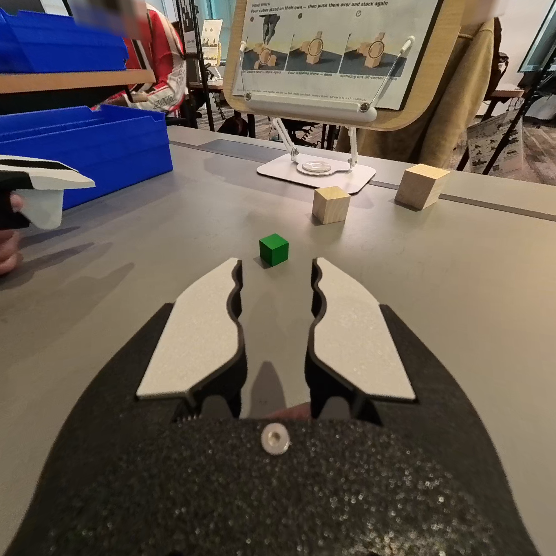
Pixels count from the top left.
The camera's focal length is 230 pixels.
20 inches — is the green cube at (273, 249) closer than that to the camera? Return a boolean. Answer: True
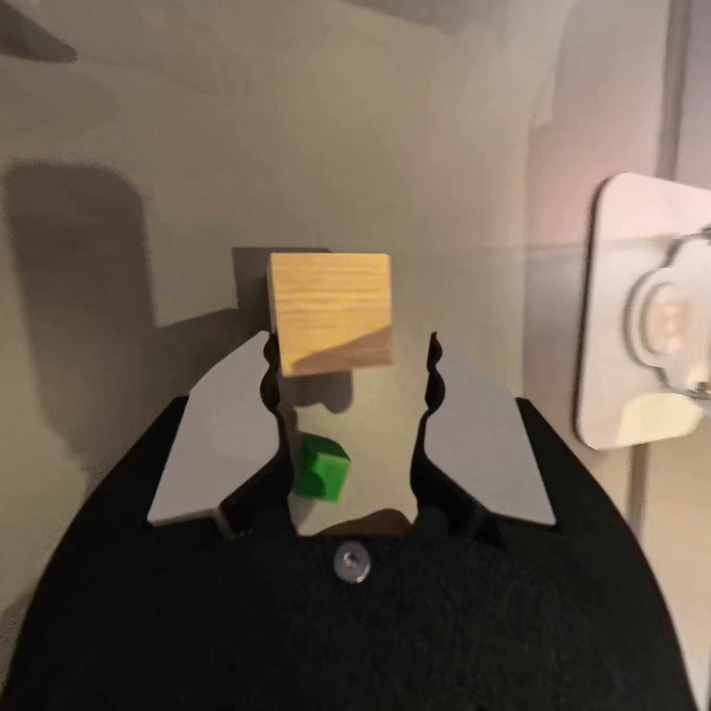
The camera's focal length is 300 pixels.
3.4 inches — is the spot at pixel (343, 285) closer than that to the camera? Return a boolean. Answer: False
